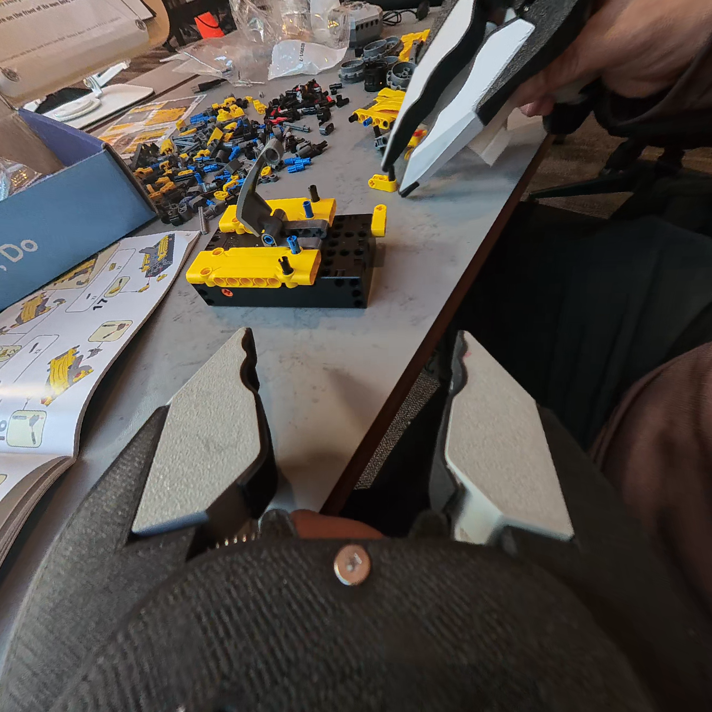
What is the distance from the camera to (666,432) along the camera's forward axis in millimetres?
165

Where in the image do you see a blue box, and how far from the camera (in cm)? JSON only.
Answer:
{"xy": [69, 216], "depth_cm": 22.2}

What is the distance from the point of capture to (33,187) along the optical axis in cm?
20.2

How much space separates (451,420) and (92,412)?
0.625ft

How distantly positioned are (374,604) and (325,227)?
17.1 centimetres

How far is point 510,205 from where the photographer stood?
0.721 ft

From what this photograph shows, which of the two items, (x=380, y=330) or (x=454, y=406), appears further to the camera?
(x=380, y=330)

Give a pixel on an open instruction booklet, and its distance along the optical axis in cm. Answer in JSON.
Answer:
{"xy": [77, 327], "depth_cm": 19.4}

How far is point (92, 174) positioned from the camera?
0.724 feet

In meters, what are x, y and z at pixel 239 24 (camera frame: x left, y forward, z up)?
(0.180, 0.460, 0.510)

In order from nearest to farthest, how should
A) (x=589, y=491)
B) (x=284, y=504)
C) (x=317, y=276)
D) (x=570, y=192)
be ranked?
(x=589, y=491), (x=284, y=504), (x=317, y=276), (x=570, y=192)

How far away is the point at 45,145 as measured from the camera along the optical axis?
1.111 ft

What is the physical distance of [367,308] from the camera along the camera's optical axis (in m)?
0.18

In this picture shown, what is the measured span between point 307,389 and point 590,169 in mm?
1741

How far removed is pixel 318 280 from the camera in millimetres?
161

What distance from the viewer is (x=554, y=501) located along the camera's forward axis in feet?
0.21

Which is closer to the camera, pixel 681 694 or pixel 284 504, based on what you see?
pixel 681 694

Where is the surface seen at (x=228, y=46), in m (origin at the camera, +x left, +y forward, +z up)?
(0.194, 0.454, 0.471)

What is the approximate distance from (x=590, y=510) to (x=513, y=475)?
0.01 metres
